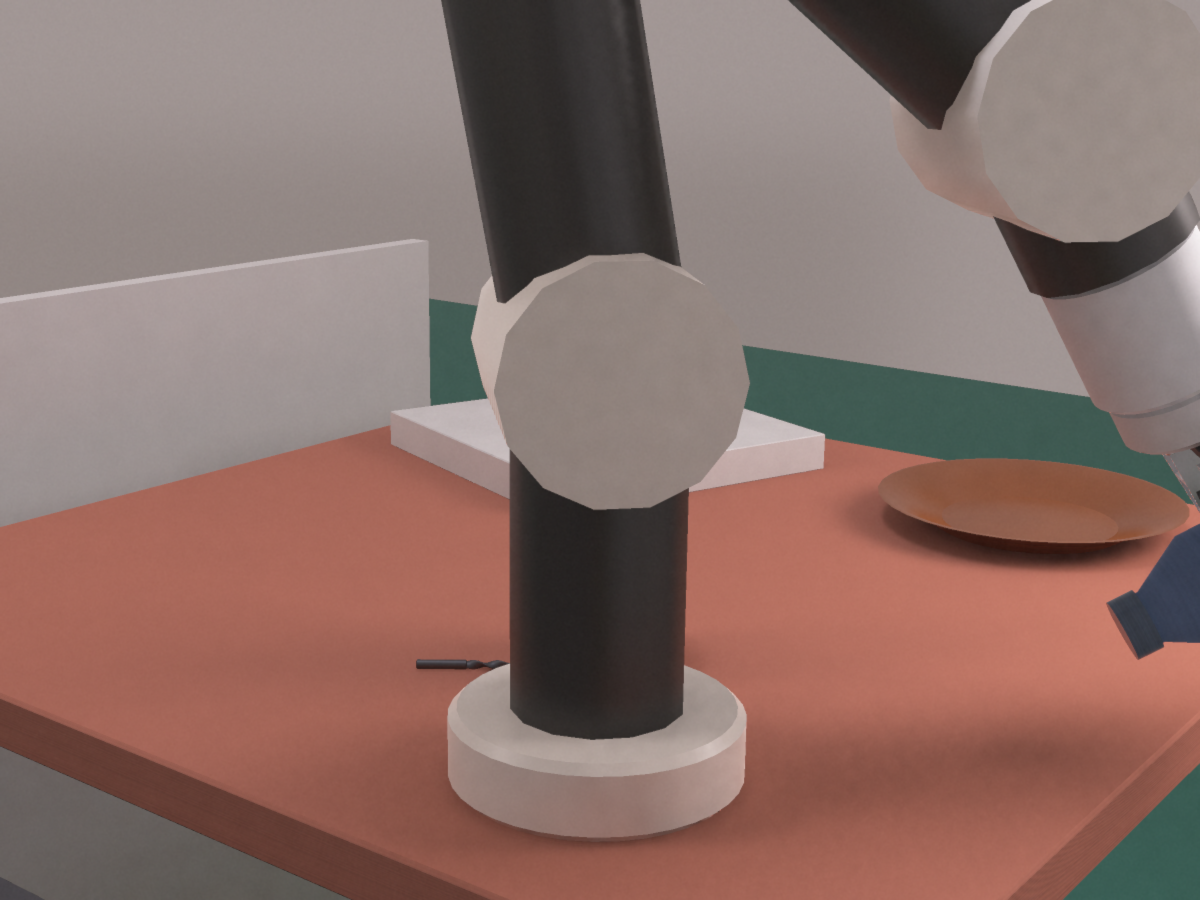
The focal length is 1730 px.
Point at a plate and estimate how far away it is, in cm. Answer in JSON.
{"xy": [1033, 504], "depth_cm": 119.2}
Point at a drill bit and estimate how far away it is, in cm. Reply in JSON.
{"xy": [457, 664], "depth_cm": 89.3}
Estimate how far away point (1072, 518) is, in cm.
116.0
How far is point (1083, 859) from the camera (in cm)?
74.3
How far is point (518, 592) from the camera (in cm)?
73.5
